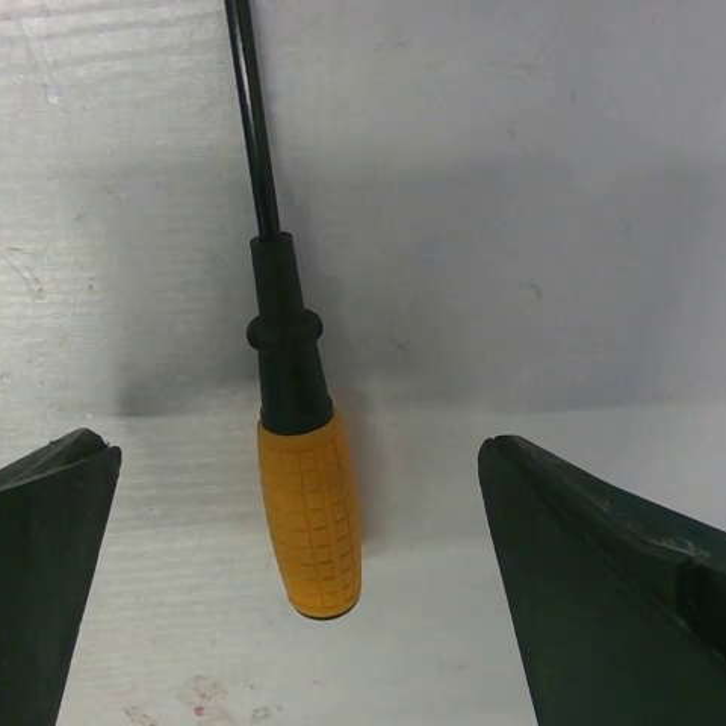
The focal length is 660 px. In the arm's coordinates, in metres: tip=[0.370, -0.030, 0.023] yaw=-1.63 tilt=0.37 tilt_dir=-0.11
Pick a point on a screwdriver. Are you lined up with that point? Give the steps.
Screwdriver: at (309, 522)
Where the gripper would land: (294, 442)
Error right in the picture ≈ 0.004 m
Error up in the picture ≈ -0.017 m
Picture right, in the arm's axes = (cos(yaw), sin(yaw)) = (cos(-1.63), sin(-1.63)) = (-0.059, -0.998)
Picture up, in the arm's axes = (-sin(yaw), cos(yaw)) = (0.998, -0.059)
Move = error right × picture right + error up × picture up = 0.004 × (-0.059, -0.998) + (-0.017) × (0.998, -0.059) = (-0.017, -0.003) m
New position = tip + move = (0.370, -0.030) + (-0.017, -0.003) = (0.353, -0.033) m
Distance to move = √((-0.017)² + (-0.003)²) = 0.017 m
Lined up (within 0.02 m)? 0.017 < 0.02, so yes
